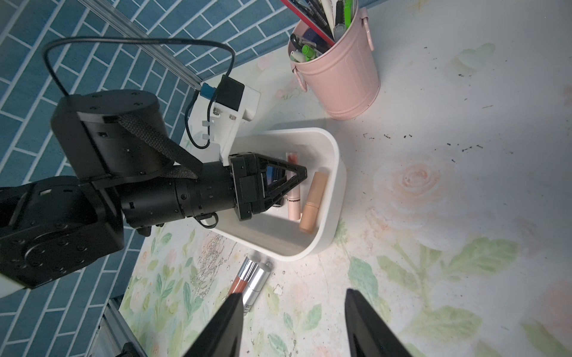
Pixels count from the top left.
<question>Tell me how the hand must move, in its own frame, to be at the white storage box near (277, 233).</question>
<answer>Left: 0.8 inches, then down: 5.1 inches, then forward: 8.0 inches.</answer>
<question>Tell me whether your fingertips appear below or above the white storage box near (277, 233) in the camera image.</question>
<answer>Below.</answer>
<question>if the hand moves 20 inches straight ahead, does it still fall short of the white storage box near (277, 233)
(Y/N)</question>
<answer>N.</answer>
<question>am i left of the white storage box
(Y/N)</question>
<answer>N.</answer>
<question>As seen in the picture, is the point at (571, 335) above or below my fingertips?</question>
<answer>Below.</answer>
